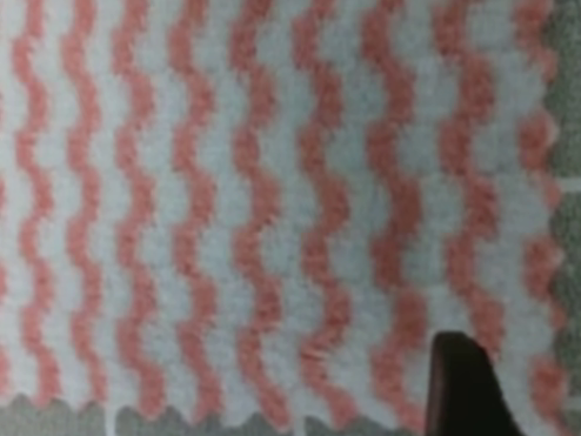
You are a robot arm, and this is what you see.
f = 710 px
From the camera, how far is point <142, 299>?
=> It's about 16.2 cm away.
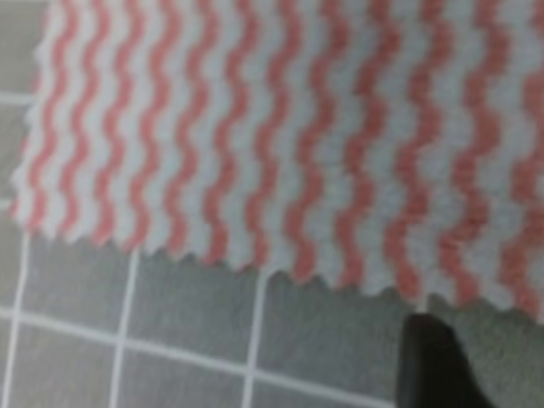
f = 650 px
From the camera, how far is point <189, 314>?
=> It's about 20.3 cm away.
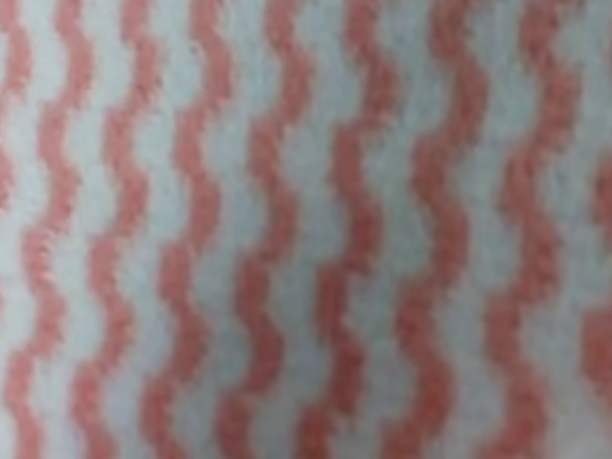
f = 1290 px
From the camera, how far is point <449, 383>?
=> It's about 19.1 cm away.
